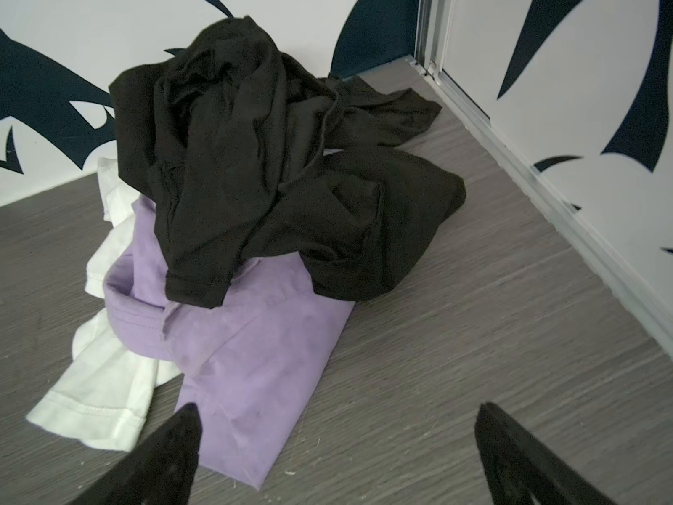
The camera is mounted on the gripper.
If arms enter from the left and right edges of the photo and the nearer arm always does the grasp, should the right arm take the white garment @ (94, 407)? No
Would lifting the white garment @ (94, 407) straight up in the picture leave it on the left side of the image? Yes
